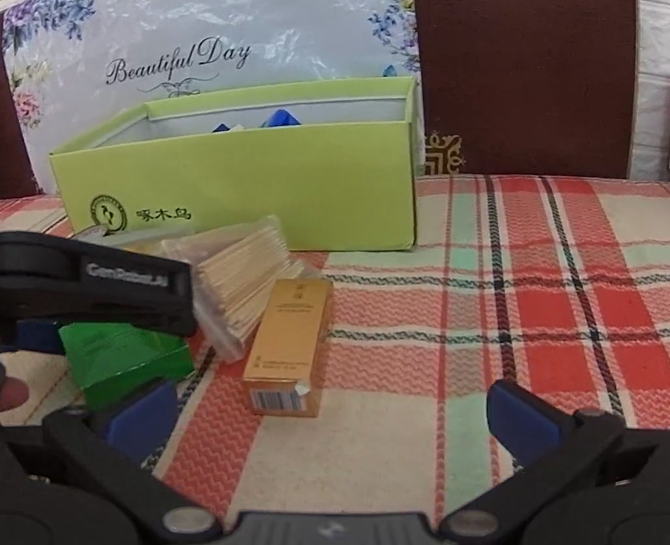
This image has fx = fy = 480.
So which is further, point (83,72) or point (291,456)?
Point (83,72) sits farther back.
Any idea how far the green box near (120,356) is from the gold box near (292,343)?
Just about 3.4 inches.
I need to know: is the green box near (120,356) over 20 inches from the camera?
no
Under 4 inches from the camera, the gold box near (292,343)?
no
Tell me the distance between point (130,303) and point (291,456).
They're about 3.6 inches apart.
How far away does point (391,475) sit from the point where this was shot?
Depth: 7.1 inches.
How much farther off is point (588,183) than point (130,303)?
Something like 8.7 inches.
